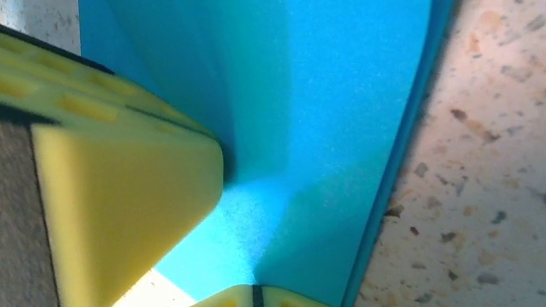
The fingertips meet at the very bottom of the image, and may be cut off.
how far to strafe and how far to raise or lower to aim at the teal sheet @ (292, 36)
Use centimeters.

Move 0.5 centimetres right and 6.3 centimetres up to align with the teal sheet.

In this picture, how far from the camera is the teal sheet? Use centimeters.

Roughly 6.5 centimetres.

